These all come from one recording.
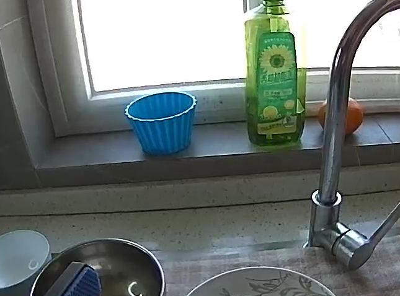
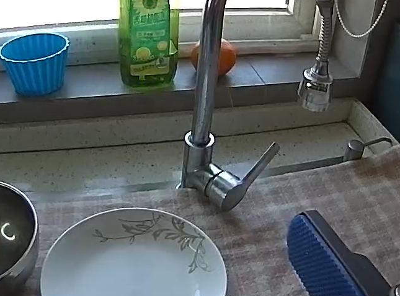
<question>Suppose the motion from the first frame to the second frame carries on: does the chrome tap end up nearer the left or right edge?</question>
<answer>left</answer>
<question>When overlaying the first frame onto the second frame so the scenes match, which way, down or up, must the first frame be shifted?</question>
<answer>up</answer>
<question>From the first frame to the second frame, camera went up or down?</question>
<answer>down</answer>
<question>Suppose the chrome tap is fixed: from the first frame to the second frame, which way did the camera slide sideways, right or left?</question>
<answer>right</answer>
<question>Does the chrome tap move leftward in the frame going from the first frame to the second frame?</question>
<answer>yes</answer>
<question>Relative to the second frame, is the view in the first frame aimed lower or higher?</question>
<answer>higher</answer>
